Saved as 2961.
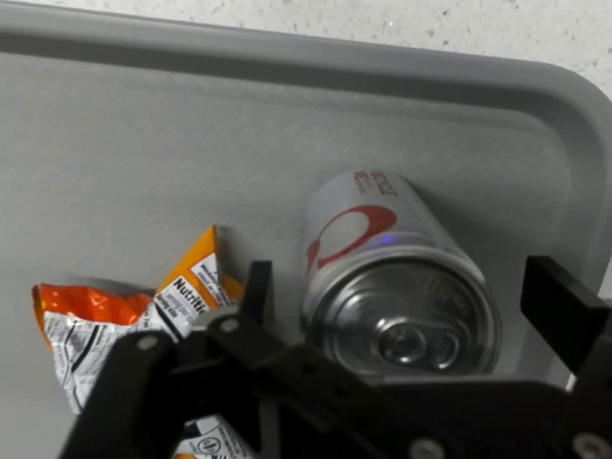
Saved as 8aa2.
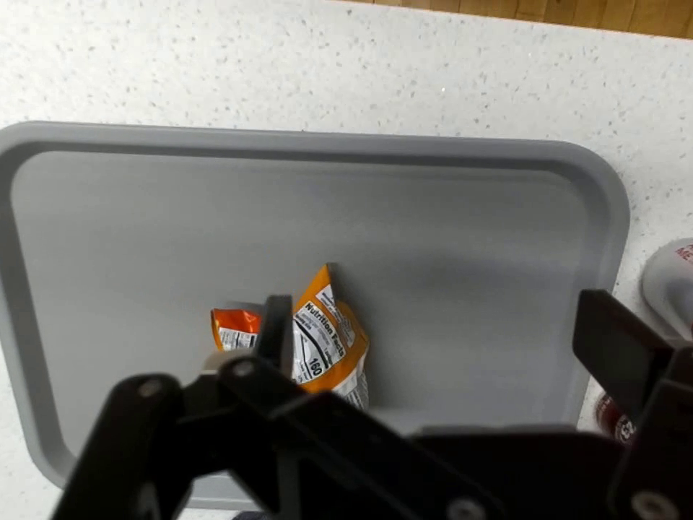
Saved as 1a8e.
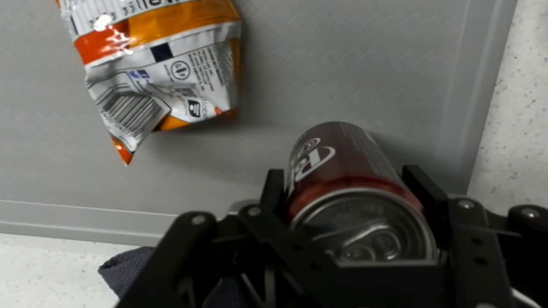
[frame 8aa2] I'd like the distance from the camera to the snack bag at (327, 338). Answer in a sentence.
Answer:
Its depth is about 32.4cm.
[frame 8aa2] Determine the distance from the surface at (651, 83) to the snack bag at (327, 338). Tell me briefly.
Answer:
Somewhere around 24.5cm.
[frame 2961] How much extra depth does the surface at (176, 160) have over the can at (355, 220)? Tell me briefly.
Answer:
Approximately 6.1cm.
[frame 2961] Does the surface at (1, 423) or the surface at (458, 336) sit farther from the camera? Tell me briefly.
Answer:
The surface at (1, 423), I'd say.
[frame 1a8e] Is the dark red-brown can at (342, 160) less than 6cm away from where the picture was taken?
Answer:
No
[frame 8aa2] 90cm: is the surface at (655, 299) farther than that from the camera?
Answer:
No
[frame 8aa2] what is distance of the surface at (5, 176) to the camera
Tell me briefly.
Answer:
Around 33.0cm.
